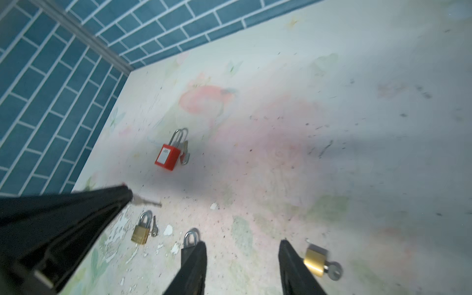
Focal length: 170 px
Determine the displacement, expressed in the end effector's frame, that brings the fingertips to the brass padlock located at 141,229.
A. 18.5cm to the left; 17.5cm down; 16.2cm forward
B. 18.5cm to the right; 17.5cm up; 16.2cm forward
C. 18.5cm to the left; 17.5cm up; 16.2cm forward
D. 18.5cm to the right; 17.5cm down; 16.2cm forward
A.
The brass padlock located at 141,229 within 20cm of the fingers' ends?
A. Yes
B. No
B.
